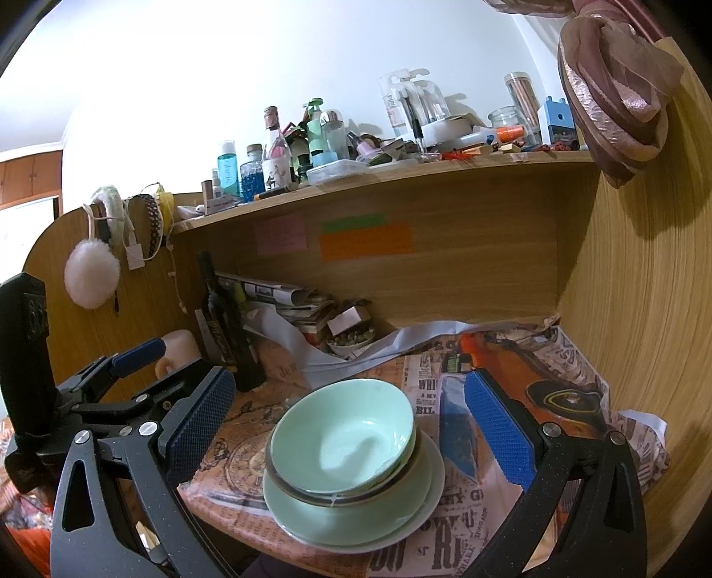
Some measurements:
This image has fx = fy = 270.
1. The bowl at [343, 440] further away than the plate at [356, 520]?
yes
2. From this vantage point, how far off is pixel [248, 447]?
33.7 cm
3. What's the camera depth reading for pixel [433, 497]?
19.8 cm
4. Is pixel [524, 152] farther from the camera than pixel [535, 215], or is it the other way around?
pixel [535, 215]
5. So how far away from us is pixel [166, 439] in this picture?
6.1 cm
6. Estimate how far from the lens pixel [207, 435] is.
8.1 cm
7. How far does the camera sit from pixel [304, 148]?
49.3 cm
